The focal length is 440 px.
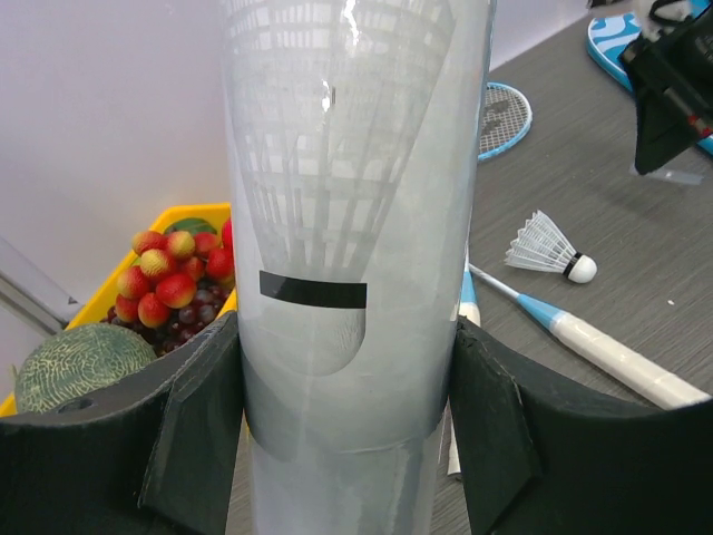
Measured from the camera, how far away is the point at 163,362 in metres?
0.10

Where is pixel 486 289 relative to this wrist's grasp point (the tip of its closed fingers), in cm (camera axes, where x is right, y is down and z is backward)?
(13.7, 0.2, -30.4)

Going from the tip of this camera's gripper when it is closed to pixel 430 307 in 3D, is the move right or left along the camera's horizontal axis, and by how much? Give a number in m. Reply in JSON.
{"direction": "right", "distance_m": 0.021}

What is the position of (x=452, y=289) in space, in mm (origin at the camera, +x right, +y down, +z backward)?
(23, 5, -108)

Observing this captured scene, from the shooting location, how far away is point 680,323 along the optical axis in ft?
1.20

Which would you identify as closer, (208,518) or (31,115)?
(208,518)

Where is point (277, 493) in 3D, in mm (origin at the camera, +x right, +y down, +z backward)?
(-23, 64, -124)

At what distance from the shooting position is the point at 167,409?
0.258 ft

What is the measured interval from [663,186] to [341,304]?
0.51 metres

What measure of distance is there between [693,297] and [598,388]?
0.12 meters

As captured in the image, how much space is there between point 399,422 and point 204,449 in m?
0.05

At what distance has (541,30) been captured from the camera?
32.12 inches

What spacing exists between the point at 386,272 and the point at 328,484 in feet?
0.20

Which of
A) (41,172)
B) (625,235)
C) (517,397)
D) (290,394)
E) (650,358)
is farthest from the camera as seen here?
(41,172)

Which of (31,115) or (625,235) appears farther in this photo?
(31,115)

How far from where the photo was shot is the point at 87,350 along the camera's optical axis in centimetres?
38.1

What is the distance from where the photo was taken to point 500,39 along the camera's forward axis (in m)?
0.79

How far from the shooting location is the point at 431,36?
0.265ft

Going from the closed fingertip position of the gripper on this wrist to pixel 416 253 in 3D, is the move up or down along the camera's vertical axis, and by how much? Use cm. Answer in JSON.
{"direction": "up", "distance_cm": 2.2}

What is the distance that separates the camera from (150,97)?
1.991 ft

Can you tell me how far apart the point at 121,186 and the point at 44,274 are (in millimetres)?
187

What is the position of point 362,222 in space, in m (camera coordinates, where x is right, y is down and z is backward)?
(0.001, -0.010, -0.090)

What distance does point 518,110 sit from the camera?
0.65 metres

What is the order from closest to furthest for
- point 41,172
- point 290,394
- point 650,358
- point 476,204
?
point 290,394 < point 650,358 < point 476,204 < point 41,172

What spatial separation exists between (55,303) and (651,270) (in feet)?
2.68

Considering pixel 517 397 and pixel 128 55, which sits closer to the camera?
pixel 517 397

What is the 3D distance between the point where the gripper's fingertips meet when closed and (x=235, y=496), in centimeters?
32.3
